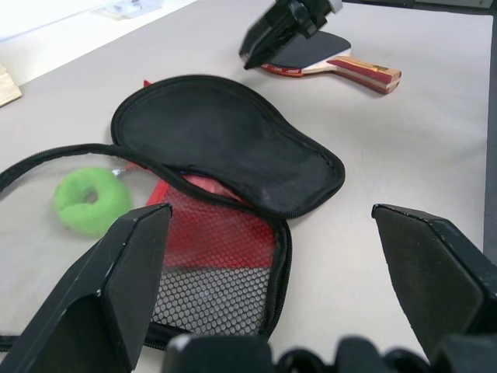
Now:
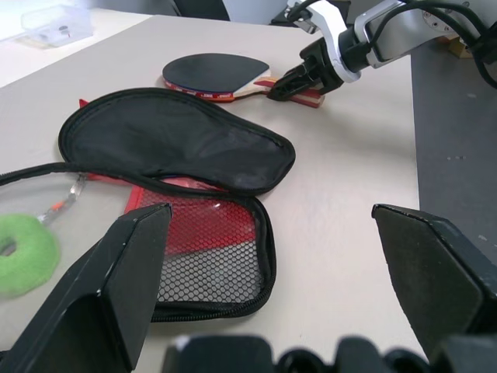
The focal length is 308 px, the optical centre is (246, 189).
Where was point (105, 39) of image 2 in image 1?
[173, 12]
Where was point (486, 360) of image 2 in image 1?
on the gripper
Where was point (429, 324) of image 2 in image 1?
on the gripper
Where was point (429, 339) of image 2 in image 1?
on the gripper
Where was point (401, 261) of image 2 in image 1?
on the gripper
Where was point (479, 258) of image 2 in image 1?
on the gripper
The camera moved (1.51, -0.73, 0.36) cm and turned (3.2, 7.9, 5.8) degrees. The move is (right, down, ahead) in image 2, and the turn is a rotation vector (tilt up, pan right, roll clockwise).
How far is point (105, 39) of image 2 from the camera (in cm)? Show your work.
Same point in image 1: (173, 12)
Lens distortion: small
Without the rotation = (173, 12) rotated by (-3.2, -7.9, -5.8) degrees = (112, 37)
Disparity in x = 112 - 105 = 7 px, too small to triangulate
Estimated depth ≈ 64.4 cm
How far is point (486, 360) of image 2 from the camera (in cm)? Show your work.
Same point in image 1: it moves with the camera, so can't triangulate
Estimated depth ≈ 5.0 cm
